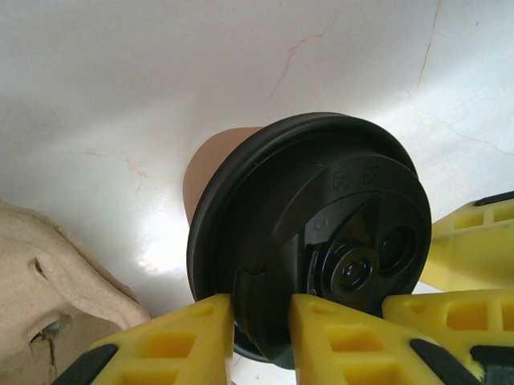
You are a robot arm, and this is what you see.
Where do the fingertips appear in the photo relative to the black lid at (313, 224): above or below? below
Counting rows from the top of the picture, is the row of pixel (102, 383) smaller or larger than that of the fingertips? larger
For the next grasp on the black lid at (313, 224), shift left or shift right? right
